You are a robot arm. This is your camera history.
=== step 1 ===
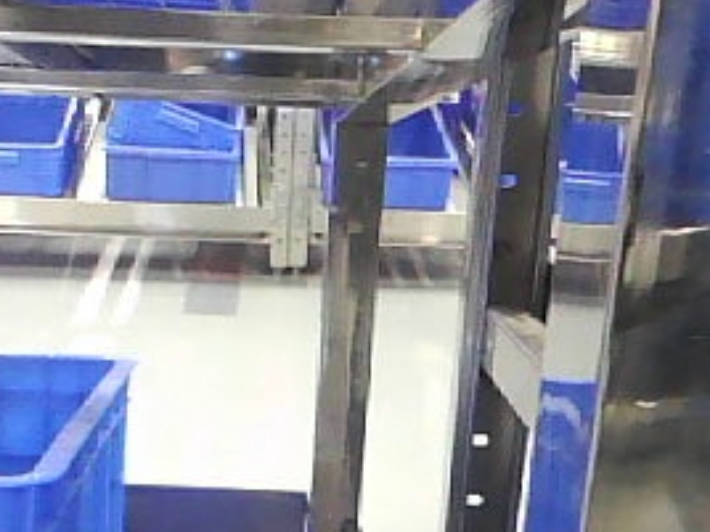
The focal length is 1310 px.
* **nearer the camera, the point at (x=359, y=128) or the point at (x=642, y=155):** the point at (x=642, y=155)
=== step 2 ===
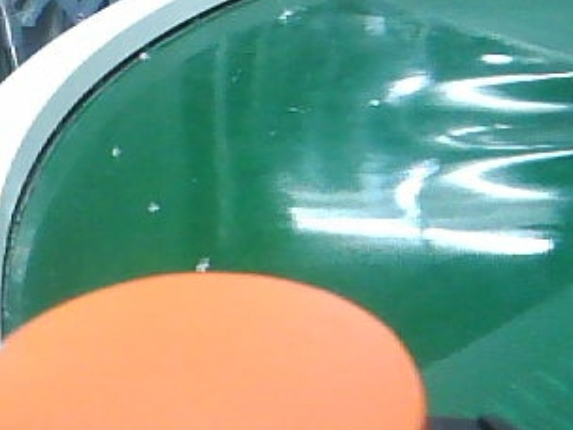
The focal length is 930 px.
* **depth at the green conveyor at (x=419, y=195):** 729 millimeters
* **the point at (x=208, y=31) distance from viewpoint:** 1069 millimeters
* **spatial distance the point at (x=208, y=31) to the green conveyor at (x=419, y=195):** 436 millimeters
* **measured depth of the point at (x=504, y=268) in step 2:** 635 millimeters
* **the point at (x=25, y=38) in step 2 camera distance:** 1766 millimeters
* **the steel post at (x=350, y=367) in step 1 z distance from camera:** 980 millimeters
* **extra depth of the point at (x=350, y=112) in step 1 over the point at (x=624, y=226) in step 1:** 715 millimeters
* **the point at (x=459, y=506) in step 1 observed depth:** 881 millimeters
